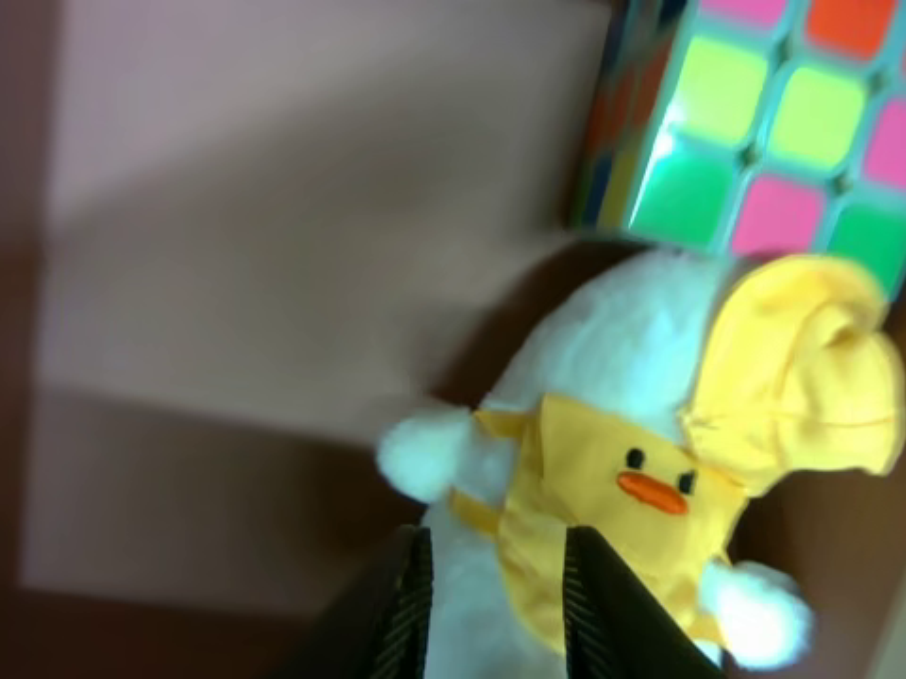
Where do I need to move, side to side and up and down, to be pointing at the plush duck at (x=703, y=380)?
Right 0.040 metres; up 0.017 metres.
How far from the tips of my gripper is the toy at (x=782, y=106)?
Approx. 0.095 metres.
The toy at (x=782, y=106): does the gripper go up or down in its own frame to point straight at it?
Up.
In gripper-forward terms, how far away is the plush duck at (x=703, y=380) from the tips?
Approx. 0.027 metres.
